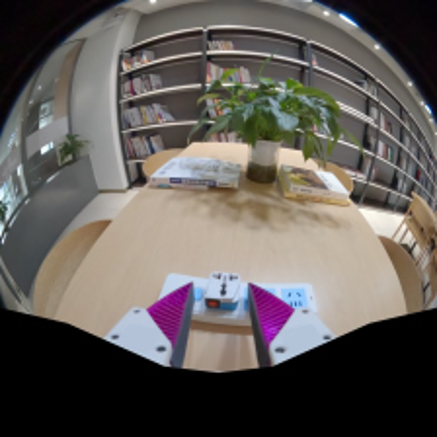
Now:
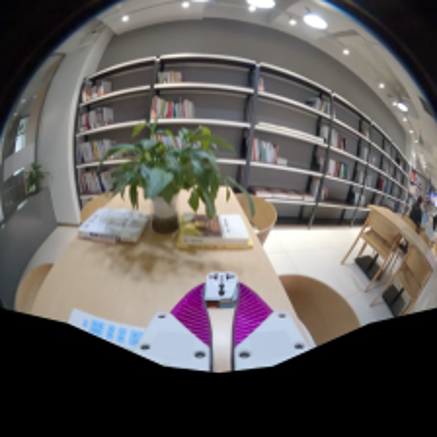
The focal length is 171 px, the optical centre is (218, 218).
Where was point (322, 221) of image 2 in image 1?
[370, 201]
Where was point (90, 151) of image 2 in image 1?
[138, 116]
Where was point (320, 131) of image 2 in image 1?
[370, 112]
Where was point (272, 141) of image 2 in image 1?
hidden
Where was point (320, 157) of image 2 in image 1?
[371, 136]
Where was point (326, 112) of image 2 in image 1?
[374, 95]
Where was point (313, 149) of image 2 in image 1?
[364, 127]
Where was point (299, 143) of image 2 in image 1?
[352, 120]
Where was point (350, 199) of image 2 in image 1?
[394, 185]
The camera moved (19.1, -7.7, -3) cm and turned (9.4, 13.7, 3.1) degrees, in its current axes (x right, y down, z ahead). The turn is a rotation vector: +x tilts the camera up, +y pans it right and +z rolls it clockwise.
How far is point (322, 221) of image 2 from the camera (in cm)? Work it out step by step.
In image 1: (370, 201)
Lens distortion: too large to triangulate
Depth by eye ≈ 245.5 cm
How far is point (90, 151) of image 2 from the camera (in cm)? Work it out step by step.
In image 1: (138, 116)
Lens distortion: too large to triangulate
Depth by eye ≈ 152.9 cm
